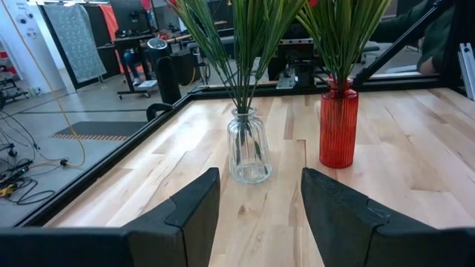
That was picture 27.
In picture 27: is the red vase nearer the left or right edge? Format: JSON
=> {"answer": "right"}
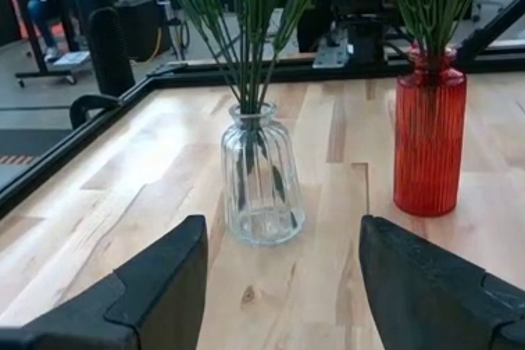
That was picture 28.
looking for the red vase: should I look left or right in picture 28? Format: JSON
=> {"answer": "right"}
